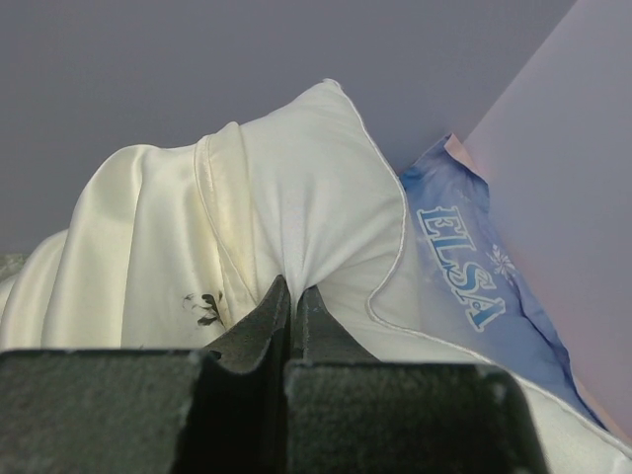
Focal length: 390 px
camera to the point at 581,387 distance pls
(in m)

Close to 0.528 m.

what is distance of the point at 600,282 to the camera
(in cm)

Somewhere near 56.1 cm.

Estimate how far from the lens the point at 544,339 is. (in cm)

Around 56.8 cm.

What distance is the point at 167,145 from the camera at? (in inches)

Its depth is about 22.5 in.

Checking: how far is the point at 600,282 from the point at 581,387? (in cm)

Around 15.4 cm, point to point.

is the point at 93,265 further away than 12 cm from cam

yep

